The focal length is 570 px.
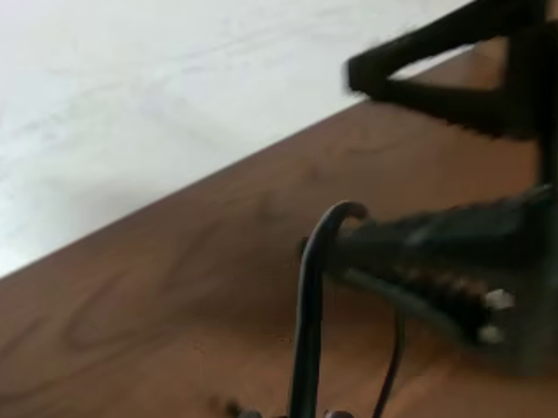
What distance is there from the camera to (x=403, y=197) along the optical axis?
0.685 m

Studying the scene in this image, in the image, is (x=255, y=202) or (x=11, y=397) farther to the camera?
(x=255, y=202)

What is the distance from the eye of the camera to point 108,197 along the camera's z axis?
589 mm

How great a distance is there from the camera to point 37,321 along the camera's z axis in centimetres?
51.3

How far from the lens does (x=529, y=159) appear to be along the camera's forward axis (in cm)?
76.6

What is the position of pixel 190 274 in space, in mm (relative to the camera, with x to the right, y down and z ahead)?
(-88, 66, 569)

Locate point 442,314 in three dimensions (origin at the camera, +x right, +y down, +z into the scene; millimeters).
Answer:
(52, 34, 179)

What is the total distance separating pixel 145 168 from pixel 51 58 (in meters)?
0.162

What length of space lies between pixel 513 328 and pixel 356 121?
658 millimetres

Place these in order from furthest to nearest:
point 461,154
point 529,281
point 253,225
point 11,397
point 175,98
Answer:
point 461,154 > point 253,225 > point 175,98 > point 11,397 > point 529,281

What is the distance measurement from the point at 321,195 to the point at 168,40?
0.247 m

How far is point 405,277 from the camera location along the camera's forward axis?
0.177 meters

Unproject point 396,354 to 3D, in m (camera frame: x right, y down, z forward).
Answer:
(0.109, 0.135, 0.515)

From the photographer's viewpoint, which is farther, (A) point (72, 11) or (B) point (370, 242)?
(A) point (72, 11)

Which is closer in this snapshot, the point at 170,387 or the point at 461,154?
the point at 170,387

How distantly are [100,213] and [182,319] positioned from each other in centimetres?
15.2

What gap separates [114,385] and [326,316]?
203mm

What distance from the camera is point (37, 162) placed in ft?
1.669

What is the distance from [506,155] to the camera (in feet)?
2.513

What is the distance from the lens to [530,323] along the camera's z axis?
160 millimetres

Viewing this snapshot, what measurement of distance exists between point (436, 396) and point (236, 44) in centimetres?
40.0

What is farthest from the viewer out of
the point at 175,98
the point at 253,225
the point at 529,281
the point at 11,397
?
the point at 253,225

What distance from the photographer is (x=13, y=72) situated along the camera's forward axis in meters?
0.453
